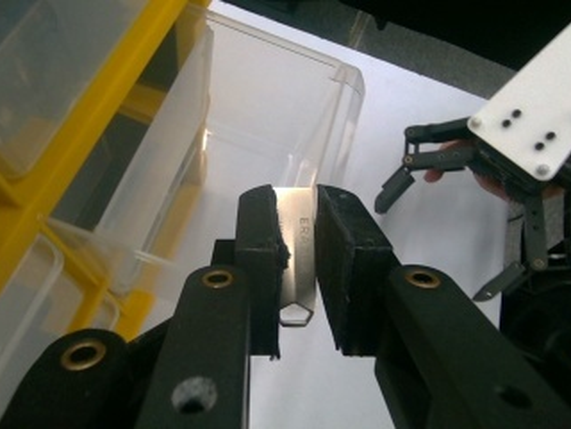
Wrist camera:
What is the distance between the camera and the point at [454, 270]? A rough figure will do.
38 cm
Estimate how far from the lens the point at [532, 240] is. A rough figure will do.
27 cm
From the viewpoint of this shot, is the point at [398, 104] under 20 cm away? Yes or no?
no
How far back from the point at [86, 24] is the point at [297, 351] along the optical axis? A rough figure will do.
20 cm
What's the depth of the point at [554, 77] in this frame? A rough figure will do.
22 cm
